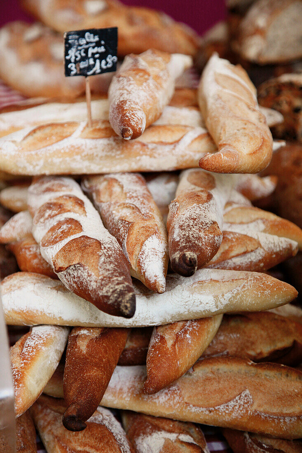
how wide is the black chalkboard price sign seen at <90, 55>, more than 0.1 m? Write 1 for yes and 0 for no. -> 0
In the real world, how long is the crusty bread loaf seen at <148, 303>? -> ~0.334 m
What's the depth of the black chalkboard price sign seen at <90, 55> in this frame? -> ~0.774 m
